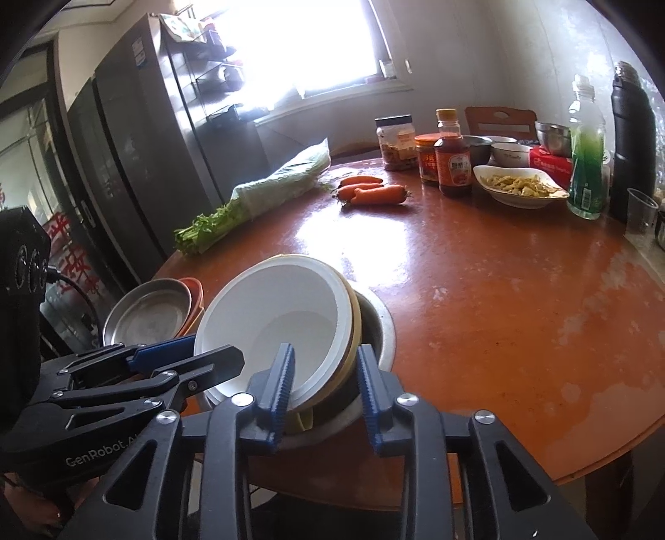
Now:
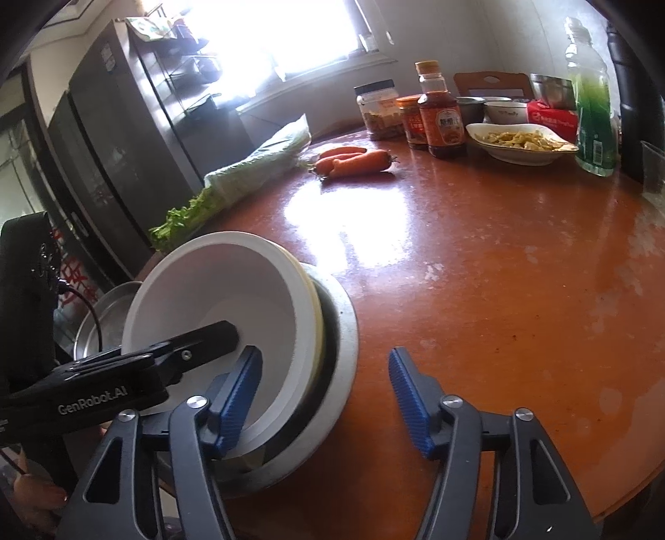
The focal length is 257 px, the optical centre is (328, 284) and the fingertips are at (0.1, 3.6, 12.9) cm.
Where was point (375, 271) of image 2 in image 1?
[394, 291]
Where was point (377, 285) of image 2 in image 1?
[396, 301]
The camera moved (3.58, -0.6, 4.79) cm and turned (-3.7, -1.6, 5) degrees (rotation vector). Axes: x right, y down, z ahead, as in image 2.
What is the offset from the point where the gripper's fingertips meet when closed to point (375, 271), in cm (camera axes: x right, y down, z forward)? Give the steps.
Same point in image 1: (394, 291)
Lens distortion: too large to triangulate
Depth by eye ≈ 19.5 cm
Right of the camera = (x - centre x) * depth / focal length = (375 - 328) * 19.5 / 257 = 3.6 cm
Down from the camera = (y - centre y) * depth / focal length = (271 - 284) * 19.5 / 257 = -1.0 cm
From the fingertips = (right, down, depth) - fingertips = (3.6, -1.0, 19.5) - (0.1, 3.6, 12.9) = (3.5, -4.6, 6.6) cm
Between the fingers? no
